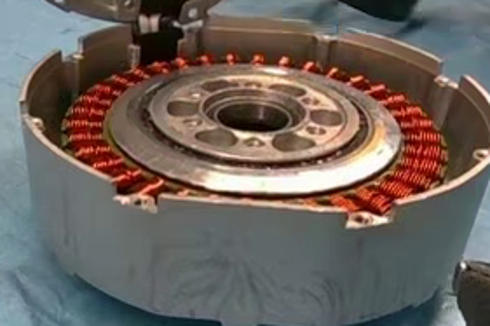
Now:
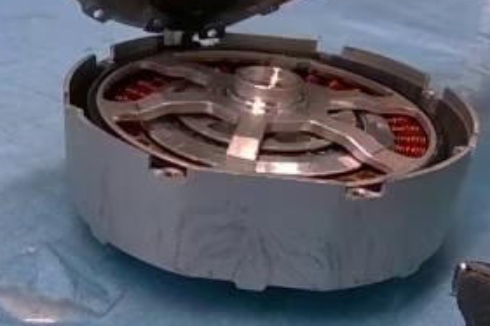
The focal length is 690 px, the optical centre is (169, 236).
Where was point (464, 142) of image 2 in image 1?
[486, 143]
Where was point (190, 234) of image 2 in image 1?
[165, 271]
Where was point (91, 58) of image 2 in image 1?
[56, 54]
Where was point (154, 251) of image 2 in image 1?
[125, 289]
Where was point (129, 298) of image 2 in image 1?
out of view
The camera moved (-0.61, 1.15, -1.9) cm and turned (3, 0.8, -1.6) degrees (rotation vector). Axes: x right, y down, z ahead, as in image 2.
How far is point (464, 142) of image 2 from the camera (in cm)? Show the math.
In image 1: (486, 143)
Lens distortion: small
With the camera's turn undone = (486, 143) rotated by (-3, -0.8, 1.6) degrees = (475, 189)
Disparity in y = 189 - 142 = 47 px
Pixels from centre = 189 - 236 = -47 px
Depth = (focal length · move down - pixels from centre · move ahead) / disparity = (690 · 1.15 - (-47) · (-1.9)) / 47 = (793.5 - 89.3) / 47 = 704.2 / 47 = 15.0 cm
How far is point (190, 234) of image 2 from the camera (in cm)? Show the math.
In image 1: (165, 271)
Lens distortion: small
With the camera's turn undone = (165, 271) rotated by (-3, -0.8, 1.6) degrees = (154, 307)
Disparity in y = 307 - 234 = 73 px
Pixels from centre = 307 - 236 = 71 px
Depth = (focal length · move down - pixels from centre · move ahead) / disparity = (690 · 1.15 - 71 · (-1.9)) / 73 = (793.5 - (-134.9)) / 73 = 928.4 / 73 = 12.7 cm
